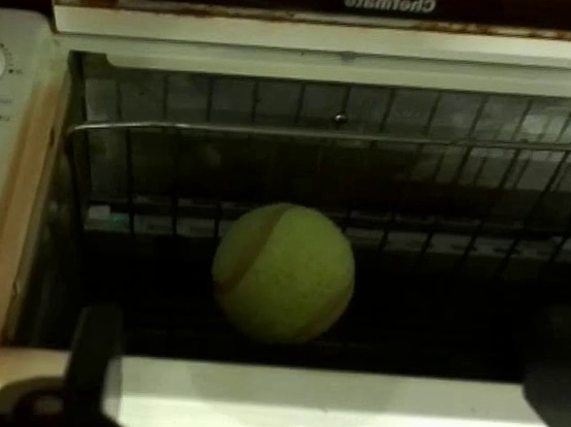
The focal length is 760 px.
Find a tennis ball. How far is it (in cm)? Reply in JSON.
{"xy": [281, 268], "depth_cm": 32.1}
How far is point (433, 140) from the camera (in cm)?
36.0
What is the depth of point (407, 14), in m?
0.315
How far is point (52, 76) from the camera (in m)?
0.314
